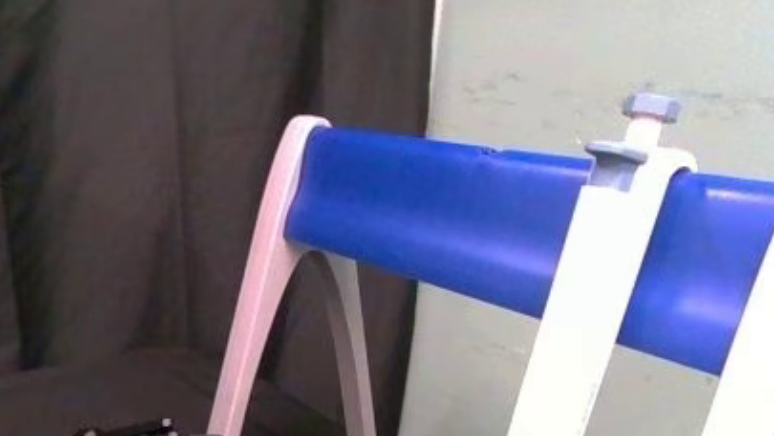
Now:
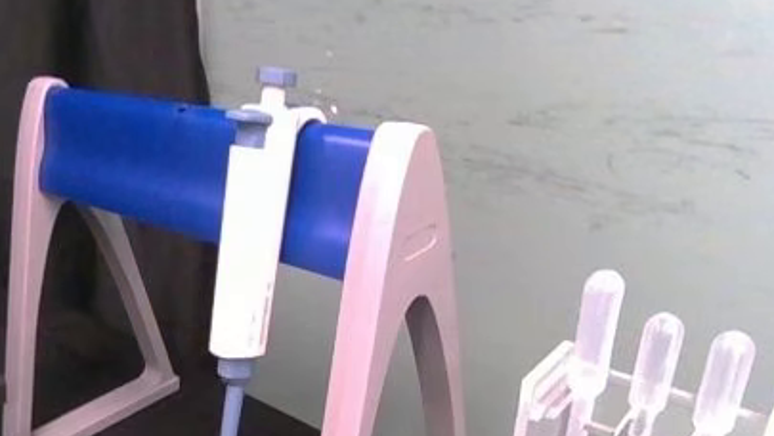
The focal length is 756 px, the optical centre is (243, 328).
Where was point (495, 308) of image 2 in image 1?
out of view
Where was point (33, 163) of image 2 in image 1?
[282, 204]
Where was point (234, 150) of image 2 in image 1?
[587, 191]
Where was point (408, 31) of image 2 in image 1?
[685, 119]
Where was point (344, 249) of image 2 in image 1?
[729, 331]
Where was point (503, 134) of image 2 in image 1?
out of view
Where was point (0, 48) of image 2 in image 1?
[230, 106]
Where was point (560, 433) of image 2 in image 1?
out of view
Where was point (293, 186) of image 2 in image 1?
[648, 247]
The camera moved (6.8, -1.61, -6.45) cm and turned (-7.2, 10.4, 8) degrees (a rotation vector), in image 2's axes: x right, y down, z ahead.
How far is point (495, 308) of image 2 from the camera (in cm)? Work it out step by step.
Match in image 1: out of view, so can't triangulate
Estimated depth ~ 80.0 cm
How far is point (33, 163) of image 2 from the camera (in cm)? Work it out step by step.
Match in image 1: (282, 204)
Lens distortion: small
Corrected for the turn = (282, 204) rotated by (7.2, -10.4, -8) degrees = (118, 108)
Parallax in x = 118 - 33 = 85 px
Pixels from centre = 118 - 243 = -125 px
Depth = (focal length * move right - pixels from centre * move ahead) / parallax = (756 * 6.8 - (-125) * (-6.45)) / 85 = (5140.8 - 806.25) / 85 = 4334.55 / 85 = 51.0 cm
